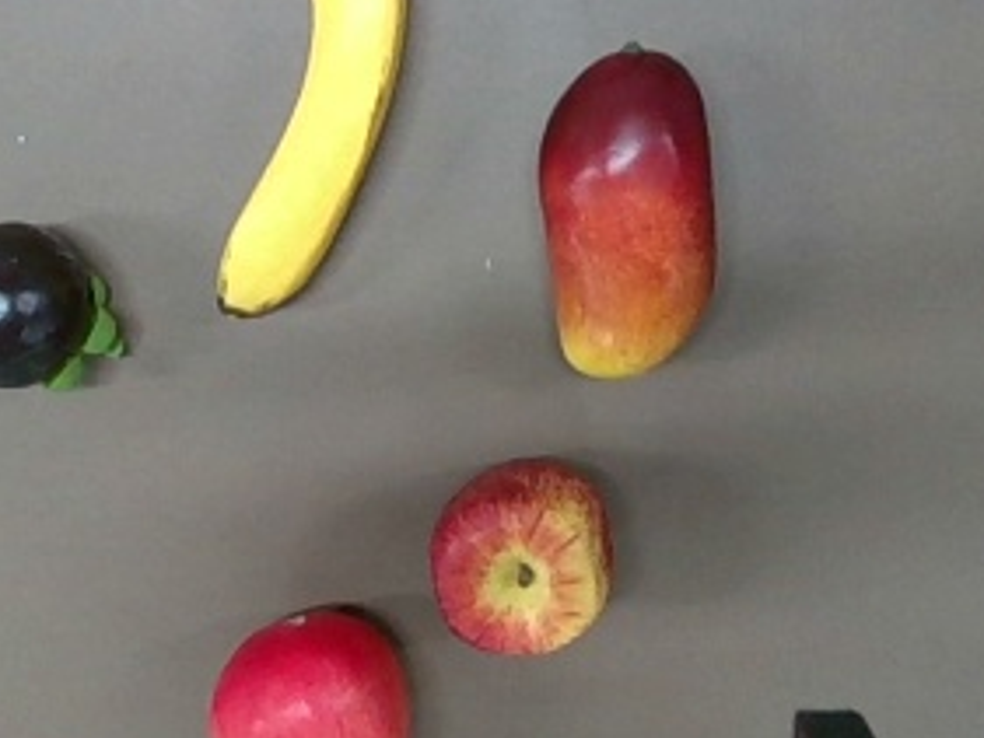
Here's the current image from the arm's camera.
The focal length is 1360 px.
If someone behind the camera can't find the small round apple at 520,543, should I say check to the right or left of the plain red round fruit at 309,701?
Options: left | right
right
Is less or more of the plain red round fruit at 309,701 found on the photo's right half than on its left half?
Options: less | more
less
